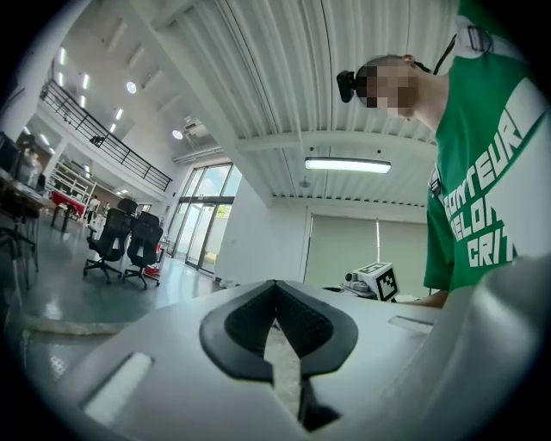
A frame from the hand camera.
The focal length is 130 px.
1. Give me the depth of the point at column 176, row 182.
550 cm
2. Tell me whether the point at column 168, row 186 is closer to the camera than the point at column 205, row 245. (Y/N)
N
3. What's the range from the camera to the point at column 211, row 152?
495 cm
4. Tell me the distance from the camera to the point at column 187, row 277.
268 cm
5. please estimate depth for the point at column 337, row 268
267 cm
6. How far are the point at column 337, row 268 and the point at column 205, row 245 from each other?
405 cm
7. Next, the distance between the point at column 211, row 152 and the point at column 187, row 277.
484 cm
